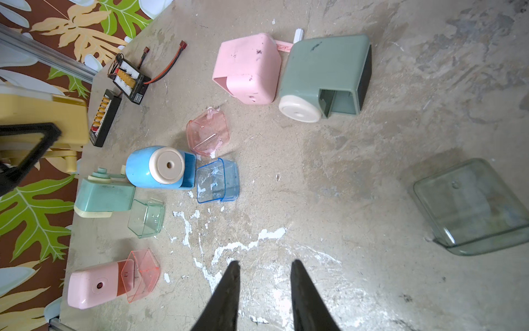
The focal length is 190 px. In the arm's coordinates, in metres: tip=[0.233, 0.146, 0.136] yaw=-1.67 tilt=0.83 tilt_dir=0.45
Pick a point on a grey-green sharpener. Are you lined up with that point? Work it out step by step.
Grey-green sharpener: at (323, 72)
Where the gripper would land, going straight down: (323, 238)
Offset right in the image ≈ 0.024 m
Offset up in the image ≈ 0.144 m
Image right, in the arm's axes = (cos(yaw), sin(yaw)) = (cos(-1.67), sin(-1.67)) = (-0.099, -0.995)
Image up, in the arm's axes = (-sin(yaw), cos(yaw)) = (0.995, -0.099)
Move = offset right · image right + offset up · image up = 0.024 · (-0.099, -0.995) + 0.144 · (0.995, -0.099) = (0.141, -0.038) m
New position = tip + move = (0.233, 0.146) + (0.141, -0.038) = (0.374, 0.108) m
Length of the move = √(0.141² + (-0.038)²) = 0.146 m
Lined up (within 0.02 m)? 0.146 ≥ 0.02, so no
